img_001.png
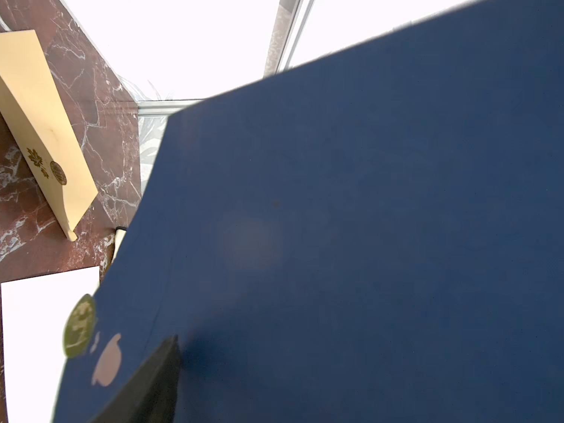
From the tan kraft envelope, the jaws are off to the right as seen in the photo.
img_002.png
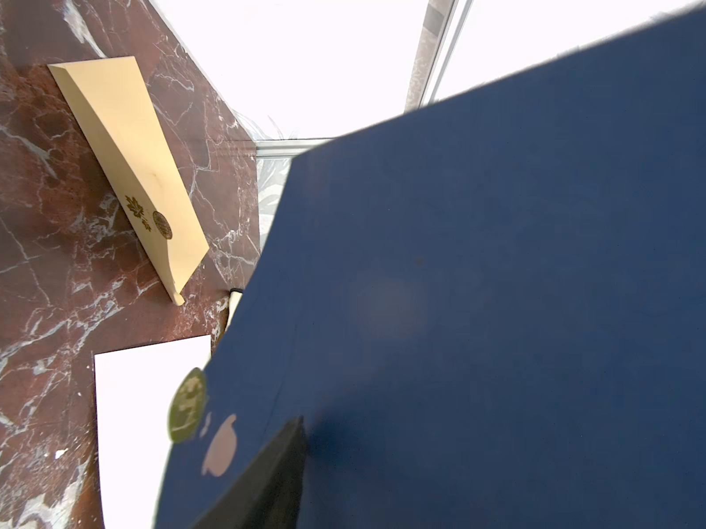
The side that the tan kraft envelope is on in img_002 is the left.
